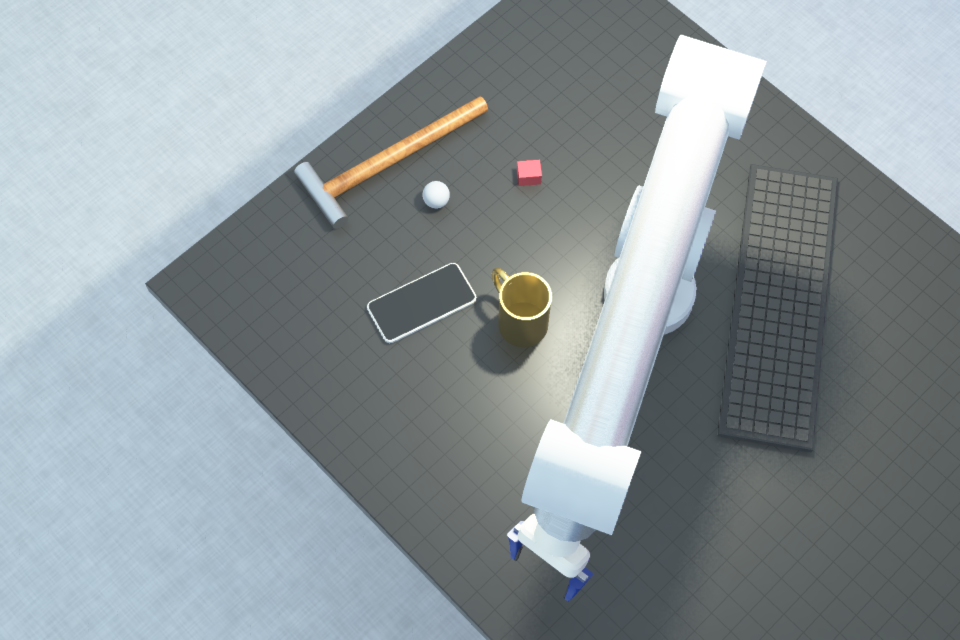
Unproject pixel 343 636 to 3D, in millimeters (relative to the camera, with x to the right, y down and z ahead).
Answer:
(-235, 545, 2436)

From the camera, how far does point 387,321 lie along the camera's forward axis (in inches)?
78.94

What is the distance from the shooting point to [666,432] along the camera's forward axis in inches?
76.66

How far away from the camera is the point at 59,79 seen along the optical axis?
9.530ft

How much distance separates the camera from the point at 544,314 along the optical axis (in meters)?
1.923

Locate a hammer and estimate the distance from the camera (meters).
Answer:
[380,161], 2.095 meters

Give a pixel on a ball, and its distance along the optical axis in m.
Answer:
[436, 194], 2.057 m

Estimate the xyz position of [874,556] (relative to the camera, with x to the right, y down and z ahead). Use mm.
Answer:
(523, 314, 1876)

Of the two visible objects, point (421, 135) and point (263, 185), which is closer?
point (421, 135)

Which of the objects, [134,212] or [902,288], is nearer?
[902,288]

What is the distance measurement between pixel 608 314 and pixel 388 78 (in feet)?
4.713

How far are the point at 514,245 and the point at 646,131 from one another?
0.923 ft

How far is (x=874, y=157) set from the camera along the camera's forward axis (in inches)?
111.75

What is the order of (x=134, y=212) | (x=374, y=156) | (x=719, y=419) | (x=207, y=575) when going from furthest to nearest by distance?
(x=134, y=212)
(x=207, y=575)
(x=374, y=156)
(x=719, y=419)

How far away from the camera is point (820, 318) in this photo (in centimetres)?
200.4

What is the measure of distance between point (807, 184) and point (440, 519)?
2.426ft

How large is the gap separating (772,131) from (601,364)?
2.401 ft

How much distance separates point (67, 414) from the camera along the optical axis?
8.535 ft

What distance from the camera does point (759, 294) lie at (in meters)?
2.017
